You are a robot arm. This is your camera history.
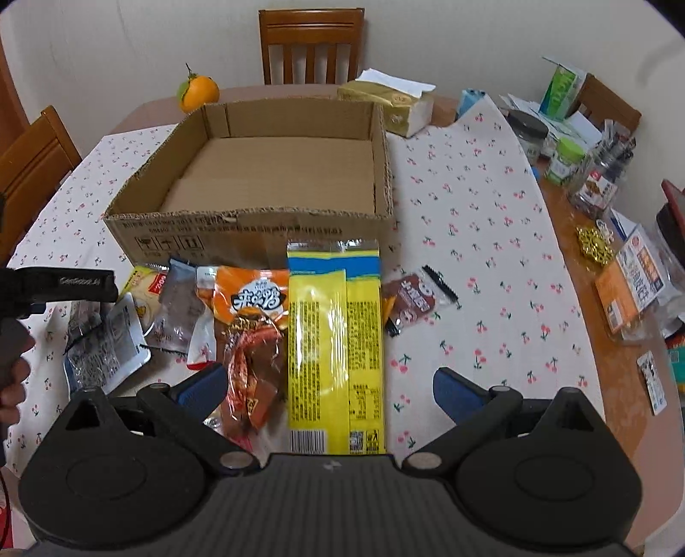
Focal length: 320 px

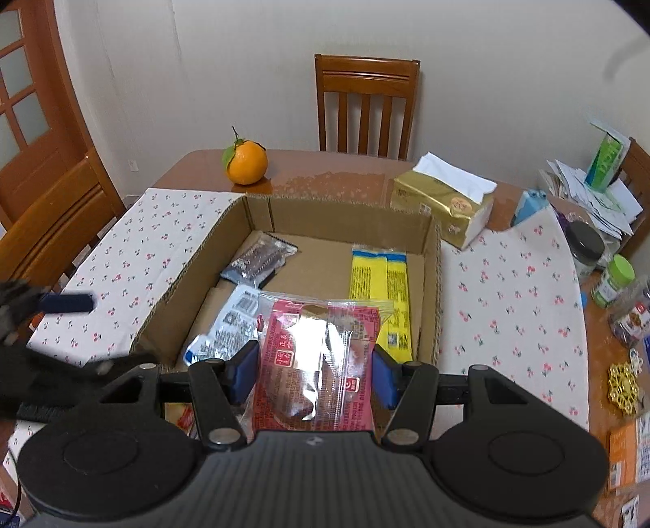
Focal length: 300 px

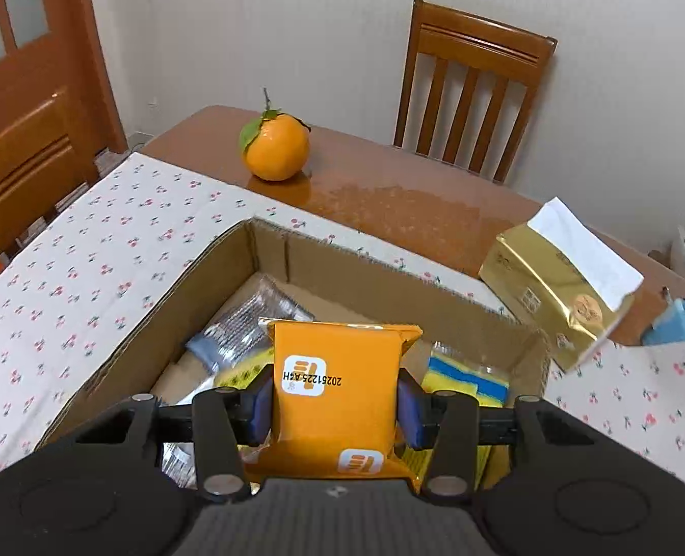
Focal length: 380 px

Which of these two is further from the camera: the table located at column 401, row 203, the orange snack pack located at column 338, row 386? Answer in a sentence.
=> Of the table located at column 401, row 203 and the orange snack pack located at column 338, row 386, the more remote from the camera is the table.
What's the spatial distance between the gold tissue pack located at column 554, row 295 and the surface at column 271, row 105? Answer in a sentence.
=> Measured point to point, the gold tissue pack located at column 554, row 295 and the surface at column 271, row 105 are 1296 millimeters apart.
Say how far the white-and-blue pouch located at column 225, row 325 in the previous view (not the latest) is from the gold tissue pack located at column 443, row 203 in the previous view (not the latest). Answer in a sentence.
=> The estimated distance from the gold tissue pack located at column 443, row 203 in the previous view (not the latest) to the white-and-blue pouch located at column 225, row 325 in the previous view (not the latest) is 313 millimeters.
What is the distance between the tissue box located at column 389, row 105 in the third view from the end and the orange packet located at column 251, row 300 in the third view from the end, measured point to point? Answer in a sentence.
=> The direct distance between the tissue box located at column 389, row 105 in the third view from the end and the orange packet located at column 251, row 300 in the third view from the end works out to 355 millimeters.
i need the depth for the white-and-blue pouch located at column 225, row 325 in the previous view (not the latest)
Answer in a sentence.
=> The camera sees the white-and-blue pouch located at column 225, row 325 in the previous view (not the latest) at a depth of 304 millimeters.
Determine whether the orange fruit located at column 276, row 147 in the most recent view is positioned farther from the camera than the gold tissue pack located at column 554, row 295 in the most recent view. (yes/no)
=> yes
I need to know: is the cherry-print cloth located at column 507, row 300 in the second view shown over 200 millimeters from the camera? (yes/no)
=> yes
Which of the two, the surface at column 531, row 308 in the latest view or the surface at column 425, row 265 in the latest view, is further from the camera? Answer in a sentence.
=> Between the surface at column 425, row 265 in the latest view and the surface at column 531, row 308 in the latest view, the one that lies farther from the camera is the surface at column 425, row 265 in the latest view.
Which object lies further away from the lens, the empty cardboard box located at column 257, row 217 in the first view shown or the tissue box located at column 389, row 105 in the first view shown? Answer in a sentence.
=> When the empty cardboard box located at column 257, row 217 in the first view shown and the tissue box located at column 389, row 105 in the first view shown are compared by camera distance, the farther is the tissue box.
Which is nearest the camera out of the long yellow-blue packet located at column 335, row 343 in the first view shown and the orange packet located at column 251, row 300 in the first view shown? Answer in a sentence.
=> The nearer to the camera, of the long yellow-blue packet located at column 335, row 343 in the first view shown and the orange packet located at column 251, row 300 in the first view shown, is the long yellow-blue packet.
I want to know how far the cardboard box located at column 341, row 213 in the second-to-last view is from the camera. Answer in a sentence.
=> The cardboard box located at column 341, row 213 in the second-to-last view has a depth from the camera of 367 millimeters.
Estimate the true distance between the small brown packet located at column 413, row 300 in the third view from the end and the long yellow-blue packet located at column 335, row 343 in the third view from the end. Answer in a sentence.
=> The distance of the small brown packet located at column 413, row 300 in the third view from the end from the long yellow-blue packet located at column 335, row 343 in the third view from the end is about 95 millimeters.
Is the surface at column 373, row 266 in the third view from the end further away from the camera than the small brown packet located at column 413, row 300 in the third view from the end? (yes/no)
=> no
